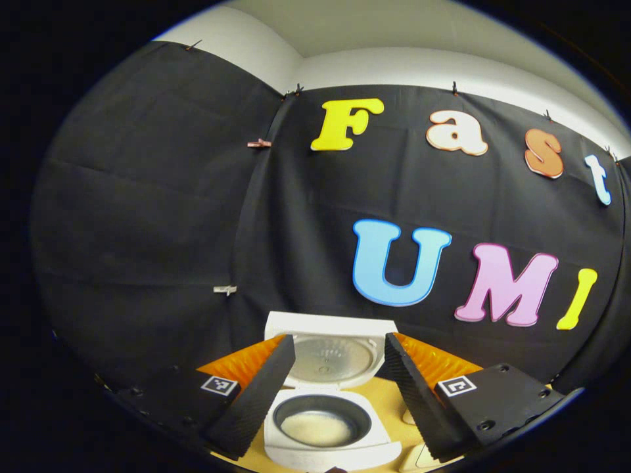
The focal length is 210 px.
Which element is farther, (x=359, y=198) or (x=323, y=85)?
(x=323, y=85)

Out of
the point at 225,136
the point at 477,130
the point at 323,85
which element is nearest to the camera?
the point at 477,130

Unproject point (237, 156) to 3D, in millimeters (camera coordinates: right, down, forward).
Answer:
(-353, -404, 829)

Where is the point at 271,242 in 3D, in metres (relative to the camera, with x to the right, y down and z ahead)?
(-0.187, 0.029, 0.870)

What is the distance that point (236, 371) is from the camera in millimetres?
87

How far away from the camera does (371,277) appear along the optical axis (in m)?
0.677

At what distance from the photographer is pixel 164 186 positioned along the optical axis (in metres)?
0.594

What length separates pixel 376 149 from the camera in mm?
718

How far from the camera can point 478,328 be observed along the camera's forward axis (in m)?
0.470

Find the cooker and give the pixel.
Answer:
[330, 430]

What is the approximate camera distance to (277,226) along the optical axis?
0.847 metres

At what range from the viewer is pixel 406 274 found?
62.5 centimetres

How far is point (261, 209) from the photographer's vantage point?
0.888m

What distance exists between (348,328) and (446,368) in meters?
0.255

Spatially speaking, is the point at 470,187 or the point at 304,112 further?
the point at 304,112

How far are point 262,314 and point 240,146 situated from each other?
841 mm

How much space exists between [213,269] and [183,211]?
29.9 cm

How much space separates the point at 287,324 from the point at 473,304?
58.5cm
